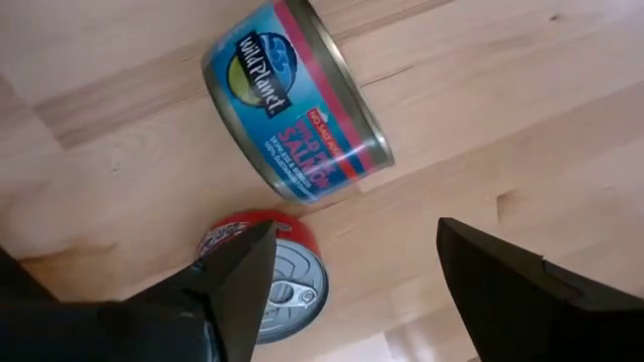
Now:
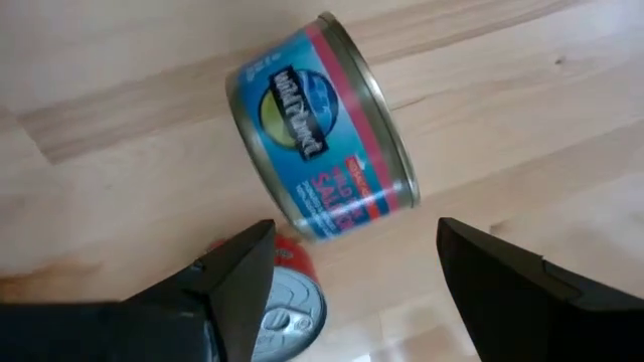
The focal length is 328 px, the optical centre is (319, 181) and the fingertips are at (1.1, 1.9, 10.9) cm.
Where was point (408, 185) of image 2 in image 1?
[377, 140]
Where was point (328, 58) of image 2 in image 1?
[287, 21]
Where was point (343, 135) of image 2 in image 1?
[303, 90]
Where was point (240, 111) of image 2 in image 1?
[212, 79]
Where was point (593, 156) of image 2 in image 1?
[602, 118]
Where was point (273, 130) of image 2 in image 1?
[240, 91]
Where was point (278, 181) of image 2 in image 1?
[248, 140]
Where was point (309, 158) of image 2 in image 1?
[274, 114]
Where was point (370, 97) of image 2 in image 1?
[327, 53]
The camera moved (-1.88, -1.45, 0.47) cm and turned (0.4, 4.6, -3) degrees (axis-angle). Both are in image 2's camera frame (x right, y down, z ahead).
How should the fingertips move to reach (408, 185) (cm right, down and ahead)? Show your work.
Match in image 1: (377, 140)
Lens distortion: small
With the camera's turn undone = (377, 140) rotated by (-0.4, -4.6, 3) degrees = (352, 145)
Shift in x = 352 - 408 = -56 px
Pixels from centre = 352 - 319 = 33 px
Depth = (focal length · move right - pixels from centre · move ahead) / shift = (328 · (-1.88) - 33 · 0.47) / (-56) = (-616.64 - 15.51) / (-56) = -632.15 / (-56) = 11.3 cm
Right of the camera = (x - centre x) · depth / focal length = (408 - 319) · 11.3 / 328 = 3.1 cm
Down from the camera = (y - centre y) · depth / focal length = (185 - 181) · 11.3 / 328 = 0.1 cm
From the fingertips = (right, down, depth) - fingertips = (3.1, 0.1, 11.3) - (1.1, 1.9, 10.9) = (2.0, -1.8, 0.4) cm
If I closed now, would that point be between the fingertips? maybe
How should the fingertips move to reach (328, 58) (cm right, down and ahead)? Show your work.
Match in image 1: (287, 21)
Lens distortion: small
With the camera's turn undone = (287, 21) rotated by (-0.4, -4.6, 3) degrees = (269, 20)
Shift in x = 269 - 328 = -59 px
Pixels from centre = 269 - 319 = -50 px
Depth = (focal length · move right - pixels from centre · move ahead) / shift = (328 · (-1.88) - (-50) · 0.47) / (-59) = (-616.64 - (-23.5)) / (-59) = -593.14 / (-59) = 10.1 cm
Right of the camera = (x - centre x) · depth / focal length = (328 - 319) · 10.1 / 328 = 0.3 cm
Down from the camera = (y - centre y) · depth / focal length = (58 - 181) · 10.1 / 328 = -3.8 cm
From the fingertips = (right, down, depth) - fingertips = (0.3, -3.8, 10.1) - (1.1, 1.9, 10.9) = (-0.8, -5.7, -0.8) cm
If I closed now, would that point be between the fingertips? no
